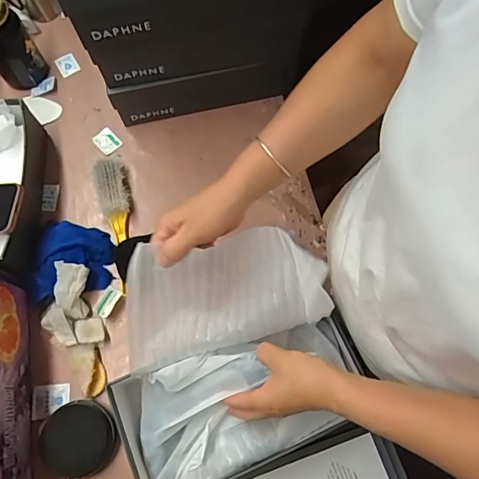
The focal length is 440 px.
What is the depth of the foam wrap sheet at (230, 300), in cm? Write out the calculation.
Edges: (125, 307), (326, 279)
Actual size ≈ 22.2 cm
Size in pixels = √((326 - 125)² + (307 - 279)²) = 203 px
Distance from the camera = focal length × actual size / size in pixels = 440 × 22.2 / 203 = 48.1 cm
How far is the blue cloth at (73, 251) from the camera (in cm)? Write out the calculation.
Edges: (34, 263), (113, 263)
Actual size ≈ 11.9 cm
Size in pixels = 113 - 34 = 79 px
Distance from the camera = focal length × actual size / size in pixels = 440 × 11.9 / 79 = 66.3 cm
